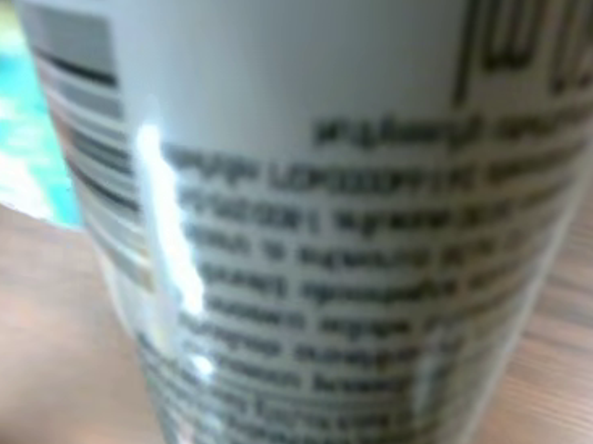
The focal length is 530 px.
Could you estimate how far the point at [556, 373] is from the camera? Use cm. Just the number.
15.0
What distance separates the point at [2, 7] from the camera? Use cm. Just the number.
14.2
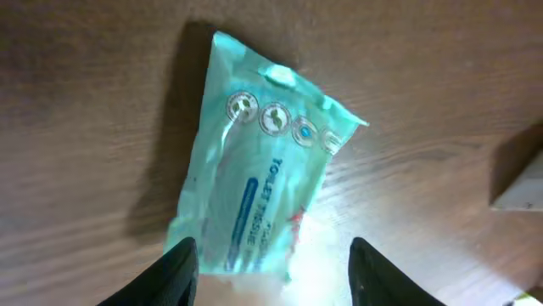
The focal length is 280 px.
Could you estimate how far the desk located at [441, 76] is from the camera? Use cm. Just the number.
20.9
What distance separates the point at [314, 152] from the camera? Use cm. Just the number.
13.1
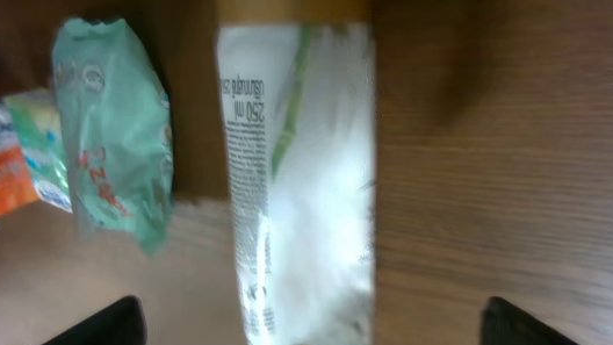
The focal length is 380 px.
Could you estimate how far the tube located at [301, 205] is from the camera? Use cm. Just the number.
10.2
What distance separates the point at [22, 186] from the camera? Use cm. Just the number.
27.1
